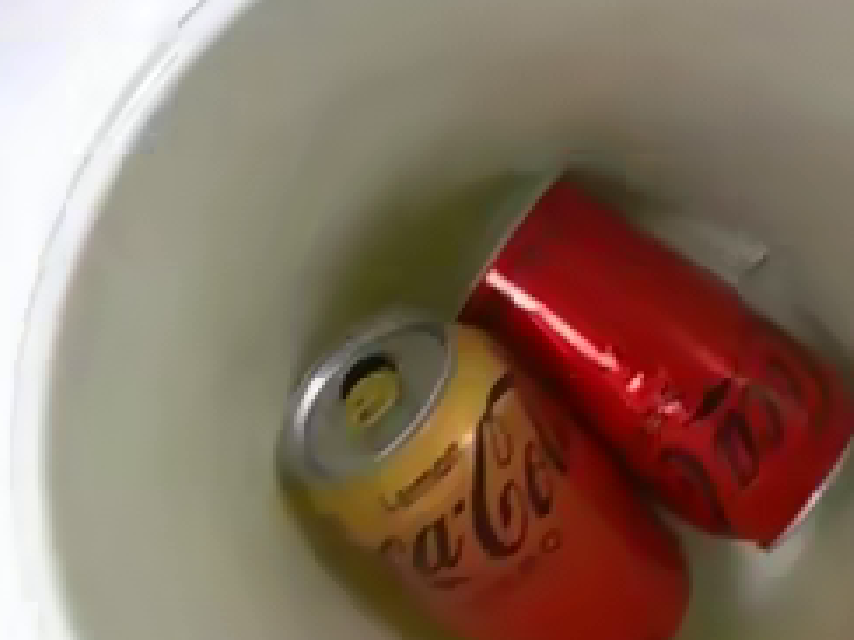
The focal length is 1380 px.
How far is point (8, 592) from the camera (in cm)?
45.6
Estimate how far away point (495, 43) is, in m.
0.307
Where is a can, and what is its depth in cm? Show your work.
Pixel: (463, 473)
Edges: (410, 592), (573, 418)
Apparent size = sqrt((573 - 410)^2 + (592 - 418)^2) = 238 px
Physical size: about 6.5 cm
Distance from the camera = focal length * physical size / apparent size = 1380 * 6.5 / 238 = 37.7 cm
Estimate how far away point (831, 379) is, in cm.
39.9
